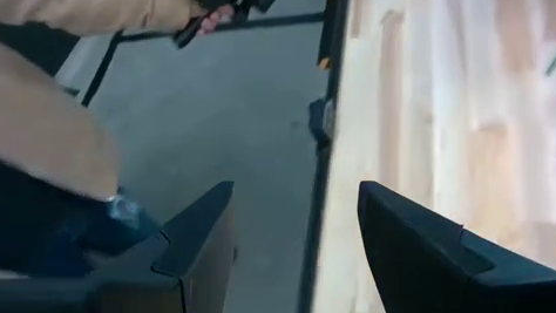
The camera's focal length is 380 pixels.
How far from the camera would you say the spot at <462, 181> is in meters? About 0.495 metres.
Depth estimate for the spot at <195, 103>, please. Give it in meters. The depth is 1.896 metres.
camera to the spot at <435, 66> distance pls
Give it in meters. Looks like 0.579 metres.
How far does the spot at <435, 66> sit from the spot at <195, 103> in meters? They're about 1.478 metres apart.
please estimate depth for the spot at <548, 168>
Give it in meters. It's roughly 0.467 metres from the lens.
how far between the spot at <462, 181> and the spot at <155, 126>
Give it in meters. It comes to 1.674 metres.
